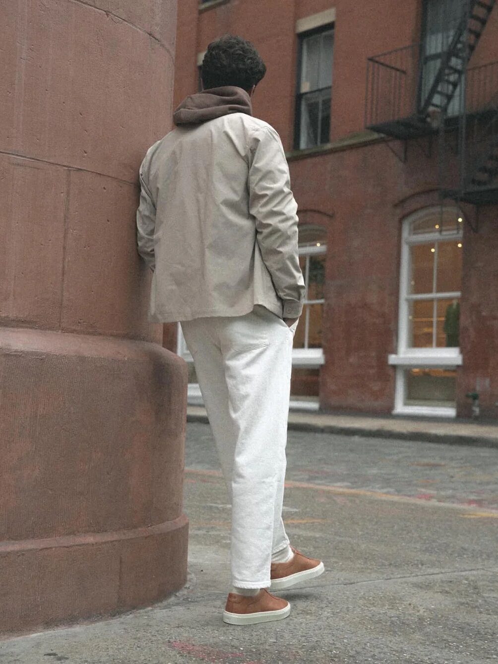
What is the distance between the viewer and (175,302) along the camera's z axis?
3.24 meters

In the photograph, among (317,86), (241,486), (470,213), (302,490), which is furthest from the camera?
(317,86)

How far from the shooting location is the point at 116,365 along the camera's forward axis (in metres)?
3.24

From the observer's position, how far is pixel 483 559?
4449 mm

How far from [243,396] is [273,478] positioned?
30 centimetres

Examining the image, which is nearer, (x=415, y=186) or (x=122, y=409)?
(x=122, y=409)

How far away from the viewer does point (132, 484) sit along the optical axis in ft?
10.7

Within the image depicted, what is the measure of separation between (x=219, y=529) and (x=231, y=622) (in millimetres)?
2096

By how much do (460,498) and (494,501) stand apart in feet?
1.03

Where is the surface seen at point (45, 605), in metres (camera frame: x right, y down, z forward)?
(-0.64, 0.87, 2.95)

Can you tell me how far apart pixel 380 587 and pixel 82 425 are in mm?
1389

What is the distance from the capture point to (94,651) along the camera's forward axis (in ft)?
8.95

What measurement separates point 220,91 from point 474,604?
209 centimetres

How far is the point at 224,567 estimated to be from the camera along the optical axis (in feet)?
13.3

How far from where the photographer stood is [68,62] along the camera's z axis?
3.21 metres

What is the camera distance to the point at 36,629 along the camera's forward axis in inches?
115

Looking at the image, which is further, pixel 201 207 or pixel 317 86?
pixel 317 86

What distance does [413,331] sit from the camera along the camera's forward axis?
1650 centimetres

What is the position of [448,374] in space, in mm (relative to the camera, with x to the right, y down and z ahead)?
(3409, 726, 15930)

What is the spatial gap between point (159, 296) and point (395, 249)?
44.6ft

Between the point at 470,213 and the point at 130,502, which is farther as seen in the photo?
the point at 470,213

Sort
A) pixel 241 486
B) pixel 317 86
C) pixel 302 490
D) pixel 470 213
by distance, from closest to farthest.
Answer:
pixel 241 486 < pixel 302 490 < pixel 470 213 < pixel 317 86

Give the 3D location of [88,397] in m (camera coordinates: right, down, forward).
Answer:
(-0.54, 0.22, 3.14)
